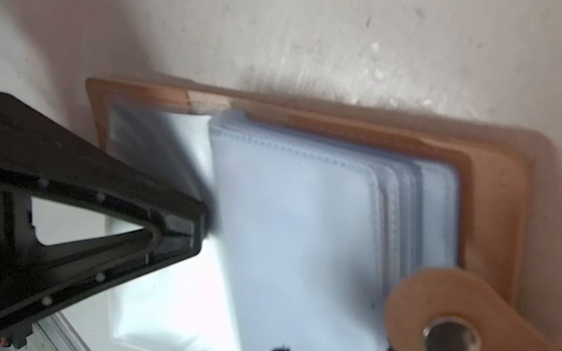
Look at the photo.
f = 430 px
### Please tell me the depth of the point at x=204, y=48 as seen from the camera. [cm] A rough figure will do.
13

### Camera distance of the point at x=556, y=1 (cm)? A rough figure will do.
7

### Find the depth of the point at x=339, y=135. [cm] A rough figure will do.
11

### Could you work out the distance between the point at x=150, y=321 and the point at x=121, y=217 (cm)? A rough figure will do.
7

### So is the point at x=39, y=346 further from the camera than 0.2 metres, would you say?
Yes.

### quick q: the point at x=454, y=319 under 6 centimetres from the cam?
No.

